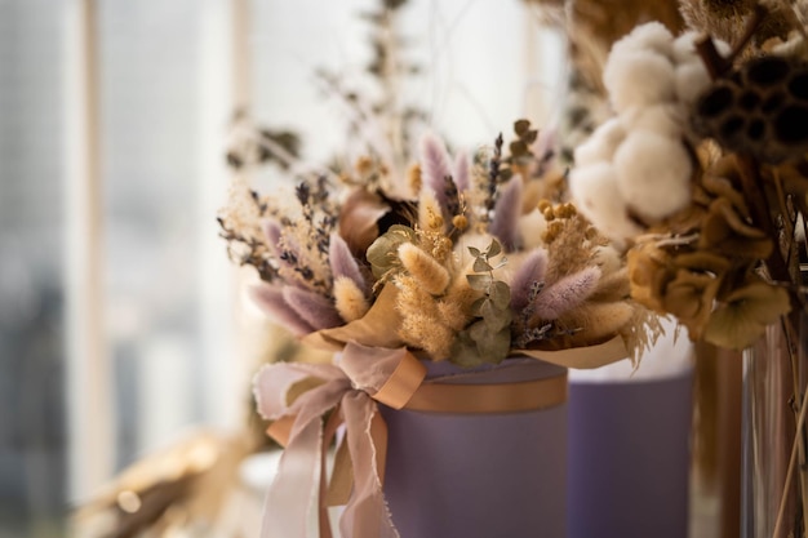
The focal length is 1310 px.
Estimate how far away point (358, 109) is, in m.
0.838
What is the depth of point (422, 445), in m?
0.713
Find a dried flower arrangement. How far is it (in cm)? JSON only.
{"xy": [436, 256], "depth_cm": 67.6}
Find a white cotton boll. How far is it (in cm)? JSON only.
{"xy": [653, 174], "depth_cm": 57.8}
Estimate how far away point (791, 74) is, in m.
0.561
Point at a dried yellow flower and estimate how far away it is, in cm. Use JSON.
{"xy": [424, 269], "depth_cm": 65.4}
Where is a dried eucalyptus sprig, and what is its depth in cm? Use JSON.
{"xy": [485, 312], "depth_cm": 66.9}
